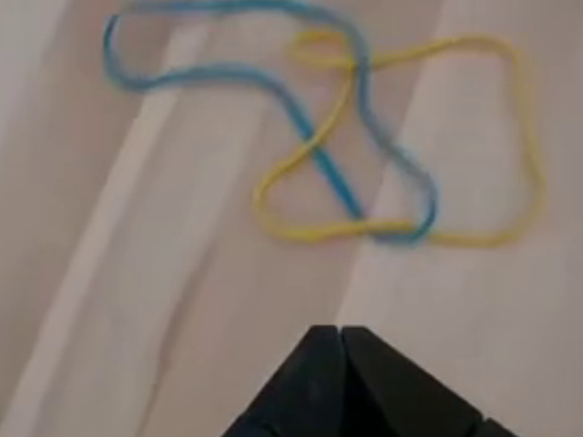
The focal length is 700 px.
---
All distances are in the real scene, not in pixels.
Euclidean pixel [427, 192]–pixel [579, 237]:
5.1 cm
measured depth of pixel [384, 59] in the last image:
25.8 cm
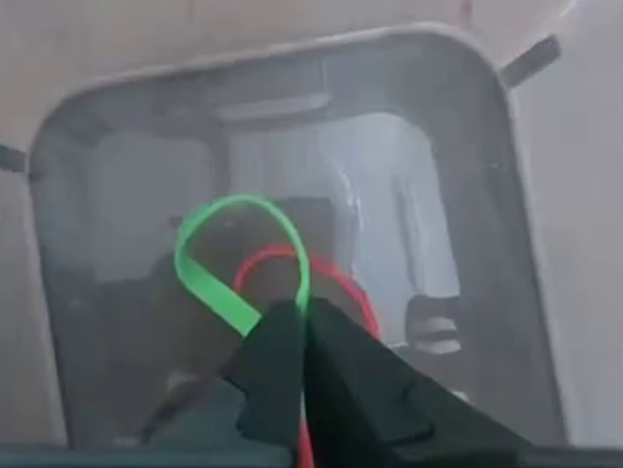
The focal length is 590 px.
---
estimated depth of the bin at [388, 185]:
14.4 cm
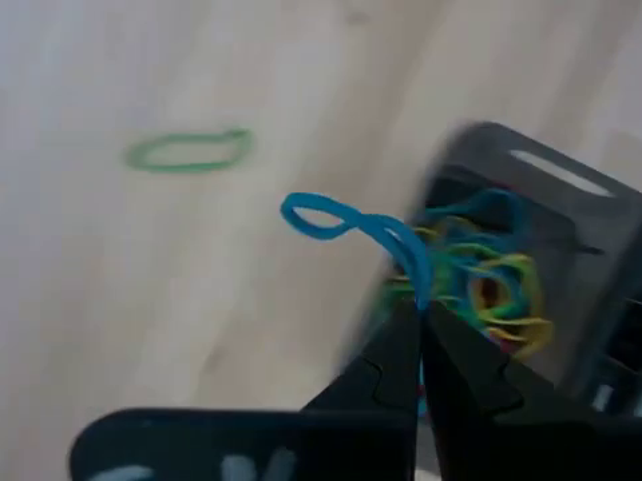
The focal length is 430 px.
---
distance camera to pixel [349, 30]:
28.7 cm
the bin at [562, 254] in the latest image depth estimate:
28.7 cm
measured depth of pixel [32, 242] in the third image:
30.8 cm
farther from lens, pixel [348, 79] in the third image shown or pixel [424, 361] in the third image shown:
pixel [348, 79] in the third image shown
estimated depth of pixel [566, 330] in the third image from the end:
22.3 cm
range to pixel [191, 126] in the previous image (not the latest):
13.9 cm
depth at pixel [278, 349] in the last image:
30.2 cm
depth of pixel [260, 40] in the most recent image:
29.1 cm
